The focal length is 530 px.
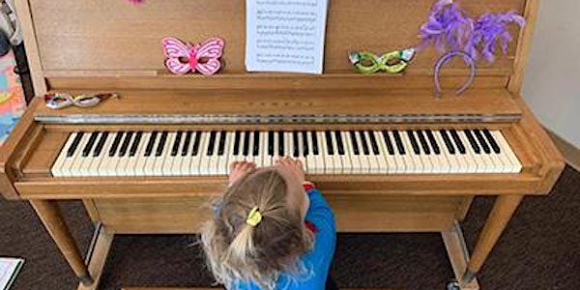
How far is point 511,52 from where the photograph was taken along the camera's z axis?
154 centimetres

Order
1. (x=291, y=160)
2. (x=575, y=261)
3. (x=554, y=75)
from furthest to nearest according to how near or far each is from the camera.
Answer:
(x=554, y=75)
(x=575, y=261)
(x=291, y=160)

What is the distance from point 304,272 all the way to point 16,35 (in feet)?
6.03

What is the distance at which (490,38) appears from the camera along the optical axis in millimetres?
1507

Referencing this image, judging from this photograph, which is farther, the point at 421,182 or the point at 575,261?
the point at 575,261

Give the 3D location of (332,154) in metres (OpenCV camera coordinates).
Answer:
(0.11, 0.02, 1.43)

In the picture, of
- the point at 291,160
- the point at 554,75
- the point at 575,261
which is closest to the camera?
the point at 291,160

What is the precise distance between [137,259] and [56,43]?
0.89 metres

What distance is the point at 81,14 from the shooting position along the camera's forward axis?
1.48 meters

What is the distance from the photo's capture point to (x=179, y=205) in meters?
1.94

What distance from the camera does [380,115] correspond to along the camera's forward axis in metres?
1.50

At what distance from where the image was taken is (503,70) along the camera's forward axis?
1563 millimetres

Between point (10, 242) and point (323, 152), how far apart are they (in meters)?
1.41

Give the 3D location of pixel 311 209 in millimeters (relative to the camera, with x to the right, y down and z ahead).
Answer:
(54, 158, 1315)

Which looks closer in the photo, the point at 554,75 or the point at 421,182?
the point at 421,182

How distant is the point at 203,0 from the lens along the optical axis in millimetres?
1470

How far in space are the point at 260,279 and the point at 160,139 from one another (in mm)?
569

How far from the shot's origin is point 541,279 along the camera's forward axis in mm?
1970

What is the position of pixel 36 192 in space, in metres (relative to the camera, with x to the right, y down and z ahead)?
(-0.66, 0.12, 1.39)

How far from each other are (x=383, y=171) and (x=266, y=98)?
1.32 feet

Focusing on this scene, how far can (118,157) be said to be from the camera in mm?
1415

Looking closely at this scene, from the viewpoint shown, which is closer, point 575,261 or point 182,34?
point 182,34

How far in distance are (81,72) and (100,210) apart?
2.12ft
